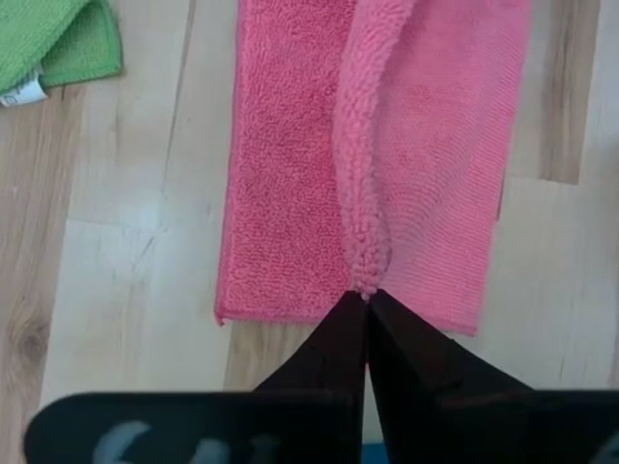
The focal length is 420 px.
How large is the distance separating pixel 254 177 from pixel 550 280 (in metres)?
0.17

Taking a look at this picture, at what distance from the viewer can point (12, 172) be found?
0.21 meters

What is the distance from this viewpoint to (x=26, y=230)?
208 mm

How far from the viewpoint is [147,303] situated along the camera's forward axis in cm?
21.1

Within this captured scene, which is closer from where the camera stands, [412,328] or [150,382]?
[412,328]

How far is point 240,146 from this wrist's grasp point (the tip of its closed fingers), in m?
0.12

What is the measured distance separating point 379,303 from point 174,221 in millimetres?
146

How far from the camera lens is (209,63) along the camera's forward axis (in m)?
0.21

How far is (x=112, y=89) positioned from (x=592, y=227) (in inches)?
10.42

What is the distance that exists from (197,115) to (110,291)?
98 mm

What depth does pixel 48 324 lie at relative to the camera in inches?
8.18

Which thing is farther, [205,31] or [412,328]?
[205,31]

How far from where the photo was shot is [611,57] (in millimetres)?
227

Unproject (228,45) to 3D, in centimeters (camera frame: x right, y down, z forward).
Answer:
(-4.1, -9.5, 21.4)

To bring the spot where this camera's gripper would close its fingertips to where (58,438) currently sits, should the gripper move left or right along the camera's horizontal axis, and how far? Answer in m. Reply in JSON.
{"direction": "left", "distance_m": 0.036}

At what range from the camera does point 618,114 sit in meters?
0.23

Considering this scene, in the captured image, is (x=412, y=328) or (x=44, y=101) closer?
(x=412, y=328)

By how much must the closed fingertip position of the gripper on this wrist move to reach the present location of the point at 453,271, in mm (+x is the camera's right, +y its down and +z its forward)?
(60, 0, 103)

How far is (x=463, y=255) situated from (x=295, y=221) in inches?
3.50

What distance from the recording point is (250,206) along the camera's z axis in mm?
196

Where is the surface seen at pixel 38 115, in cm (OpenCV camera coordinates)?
(-13.3, -5.7, 20.8)

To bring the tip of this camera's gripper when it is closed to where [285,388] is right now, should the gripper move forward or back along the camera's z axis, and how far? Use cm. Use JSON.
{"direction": "back", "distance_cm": 5.1}

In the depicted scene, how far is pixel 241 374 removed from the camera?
21.3cm

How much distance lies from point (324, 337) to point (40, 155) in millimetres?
197

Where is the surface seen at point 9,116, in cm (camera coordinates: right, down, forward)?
(-14.6, -5.6, 20.7)
